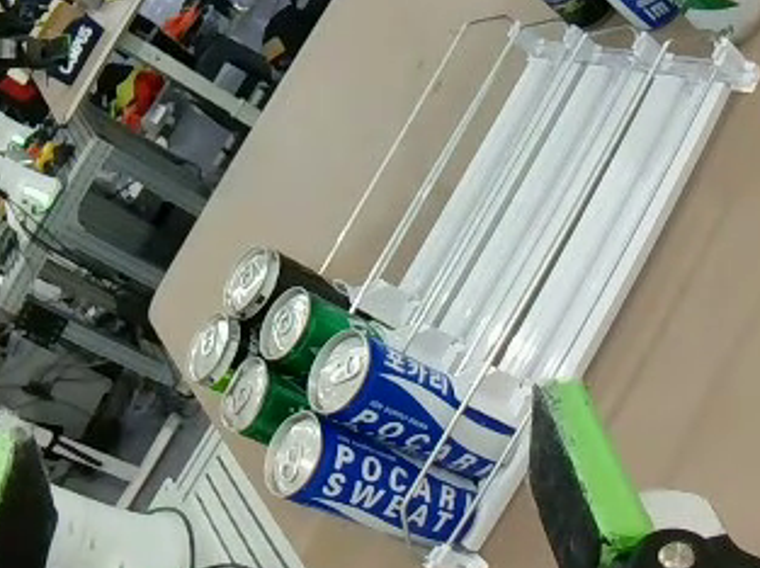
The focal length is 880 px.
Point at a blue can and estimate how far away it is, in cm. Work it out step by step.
Pixel: (384, 394)
Edges: (389, 444), (430, 367)
Apparent span = √((430 − 389)² + (444 − 367)²) = 87 px
Real span ≈ 5.1 cm
Distance from the camera = focal length × real span ÷ apparent span = 880 × 5.1 ÷ 87 = 51.6 cm
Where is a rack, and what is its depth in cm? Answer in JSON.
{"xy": [508, 294], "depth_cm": 62.0}
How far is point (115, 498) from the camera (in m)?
3.071
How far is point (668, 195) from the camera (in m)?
0.543
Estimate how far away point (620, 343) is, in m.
0.530
